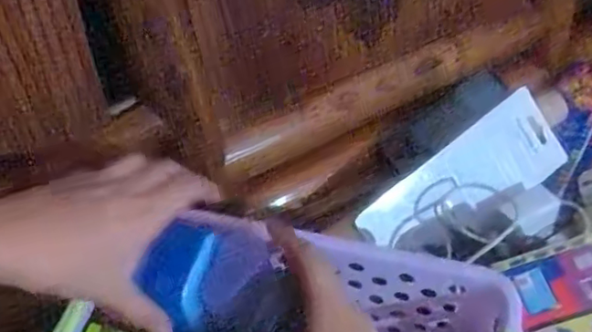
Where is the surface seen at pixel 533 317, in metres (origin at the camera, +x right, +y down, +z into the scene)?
(0.165, 0.106, 0.416)

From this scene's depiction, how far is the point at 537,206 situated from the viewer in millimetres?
529

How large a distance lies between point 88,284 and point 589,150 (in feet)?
1.636

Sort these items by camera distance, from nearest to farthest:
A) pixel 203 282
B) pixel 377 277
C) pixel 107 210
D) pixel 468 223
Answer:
pixel 107 210 → pixel 203 282 → pixel 377 277 → pixel 468 223

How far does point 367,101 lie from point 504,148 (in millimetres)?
135

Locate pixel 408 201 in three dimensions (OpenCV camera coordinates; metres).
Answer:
(0.101, 0.031, 0.534)

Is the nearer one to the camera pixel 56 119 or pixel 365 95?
pixel 56 119

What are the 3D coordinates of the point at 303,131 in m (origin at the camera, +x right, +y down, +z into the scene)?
(0.007, -0.032, 0.565)

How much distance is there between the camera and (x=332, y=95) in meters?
0.568

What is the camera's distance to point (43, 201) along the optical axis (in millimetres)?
316

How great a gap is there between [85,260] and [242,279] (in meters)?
0.102

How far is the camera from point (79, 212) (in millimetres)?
323

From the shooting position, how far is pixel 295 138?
563 mm

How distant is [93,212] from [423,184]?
307 mm

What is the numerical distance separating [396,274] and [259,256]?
0.108 m

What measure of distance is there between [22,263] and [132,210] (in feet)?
0.212

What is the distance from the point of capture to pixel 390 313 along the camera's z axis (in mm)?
475

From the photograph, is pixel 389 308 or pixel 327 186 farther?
pixel 327 186

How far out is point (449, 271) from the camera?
41.5 centimetres

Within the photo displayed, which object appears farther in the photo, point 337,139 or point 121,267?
point 337,139

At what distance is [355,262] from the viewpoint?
431 millimetres

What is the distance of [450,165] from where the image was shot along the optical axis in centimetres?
54.0

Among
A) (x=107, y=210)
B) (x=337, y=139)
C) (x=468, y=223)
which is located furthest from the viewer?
(x=337, y=139)
